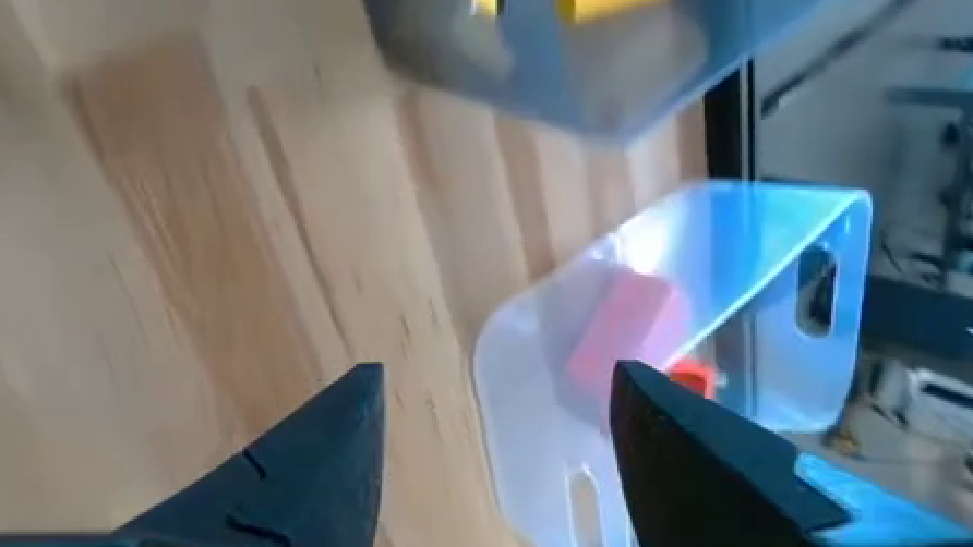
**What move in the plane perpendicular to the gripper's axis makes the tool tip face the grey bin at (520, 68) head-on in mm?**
Shift it 10 millimeters right and 41 millimeters up.

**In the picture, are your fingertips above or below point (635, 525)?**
The fingertips appear above point (635, 525) in the picture.

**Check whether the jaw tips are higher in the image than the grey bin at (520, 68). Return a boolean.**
False.

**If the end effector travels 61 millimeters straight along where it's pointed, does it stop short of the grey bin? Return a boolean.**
True

